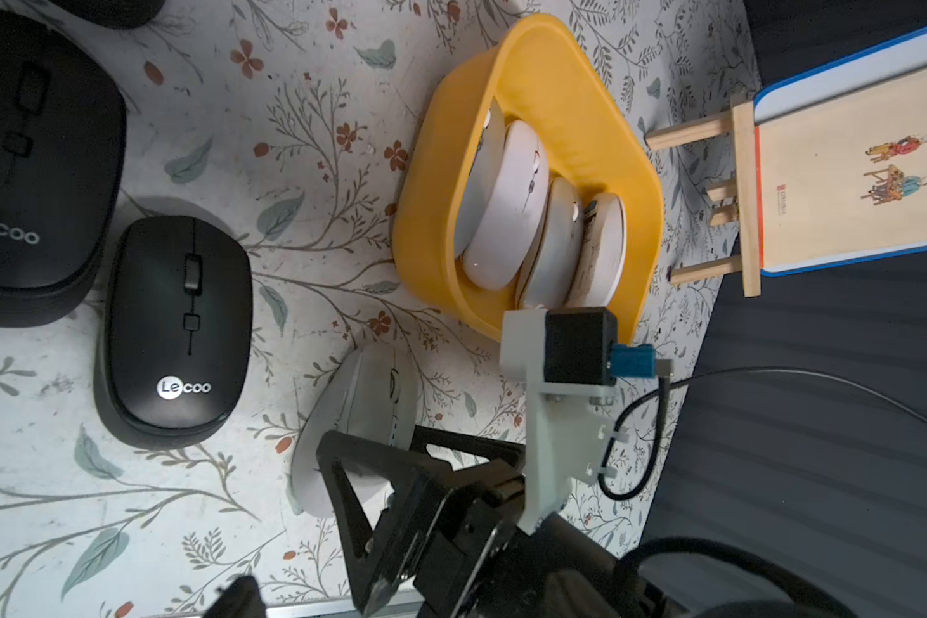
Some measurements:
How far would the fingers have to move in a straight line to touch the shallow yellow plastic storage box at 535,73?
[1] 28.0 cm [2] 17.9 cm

1

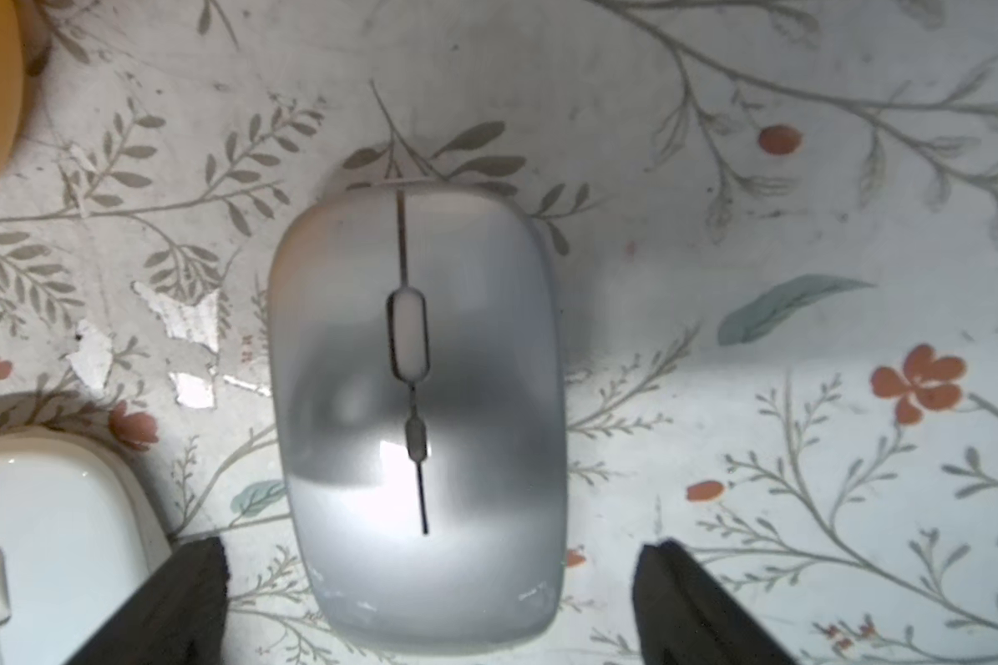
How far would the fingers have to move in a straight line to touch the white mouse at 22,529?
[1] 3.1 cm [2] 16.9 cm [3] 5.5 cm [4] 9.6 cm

4

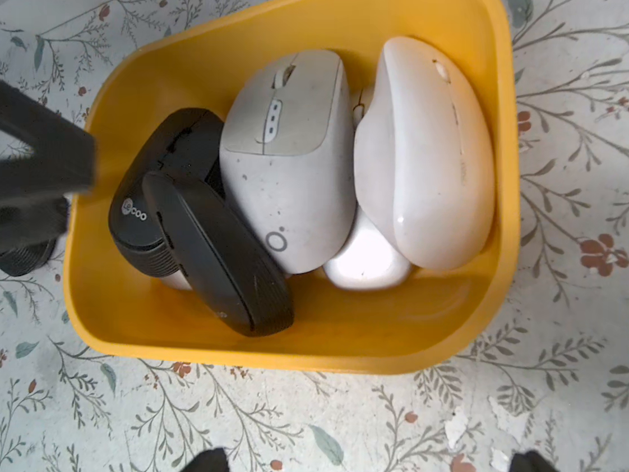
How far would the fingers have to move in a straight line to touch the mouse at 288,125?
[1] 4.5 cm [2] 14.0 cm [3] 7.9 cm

2

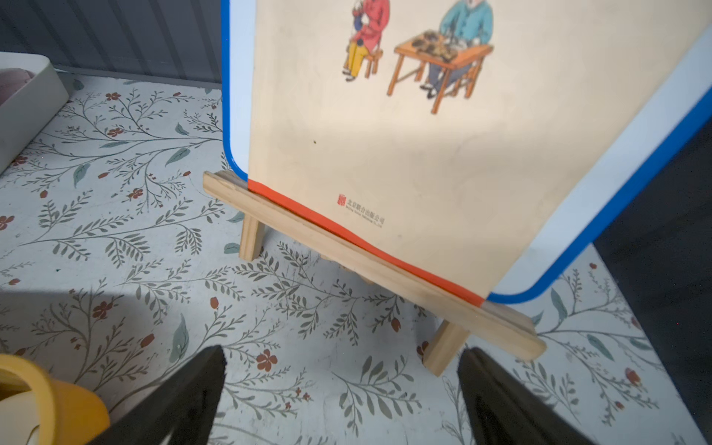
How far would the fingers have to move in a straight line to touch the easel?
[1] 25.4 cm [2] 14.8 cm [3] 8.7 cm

3

